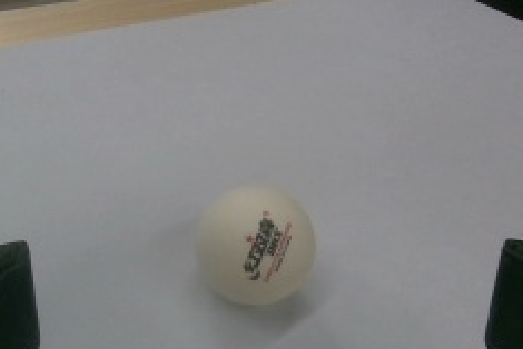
For the white ping-pong ball, the width is 0.037 m.
The distance between the lens and the white ping-pong ball is 0.143 m.
